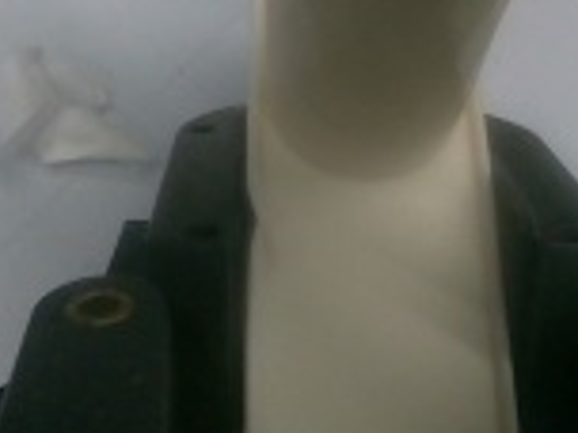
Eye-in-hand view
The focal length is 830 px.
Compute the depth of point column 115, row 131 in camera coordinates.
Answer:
Looking through the camera, point column 115, row 131 is about 18 cm away.
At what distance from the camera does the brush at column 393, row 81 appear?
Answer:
The brush at column 393, row 81 sits 9 cm from the camera.
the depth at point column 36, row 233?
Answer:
The depth of point column 36, row 233 is 17 cm.
